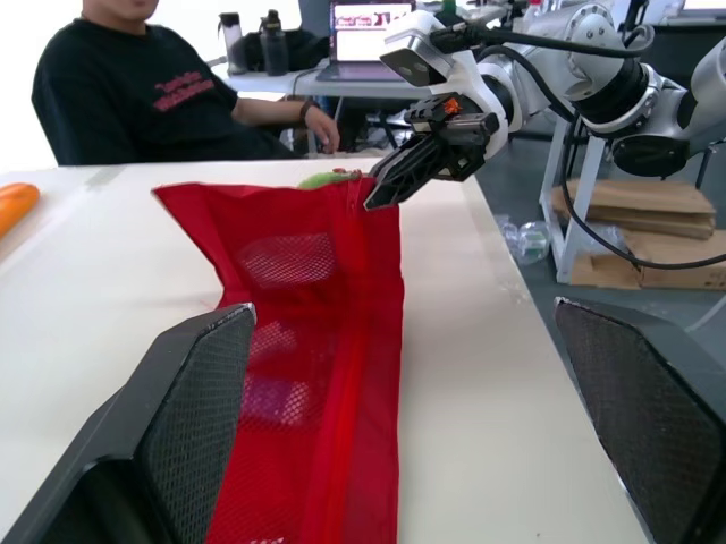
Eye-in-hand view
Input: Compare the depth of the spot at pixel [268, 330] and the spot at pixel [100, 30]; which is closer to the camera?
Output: the spot at pixel [268, 330]
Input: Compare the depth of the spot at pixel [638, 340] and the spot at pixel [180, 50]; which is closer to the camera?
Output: the spot at pixel [638, 340]
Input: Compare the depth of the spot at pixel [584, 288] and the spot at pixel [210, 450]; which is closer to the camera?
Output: the spot at pixel [210, 450]
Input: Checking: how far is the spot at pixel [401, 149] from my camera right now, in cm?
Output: about 32.1 cm
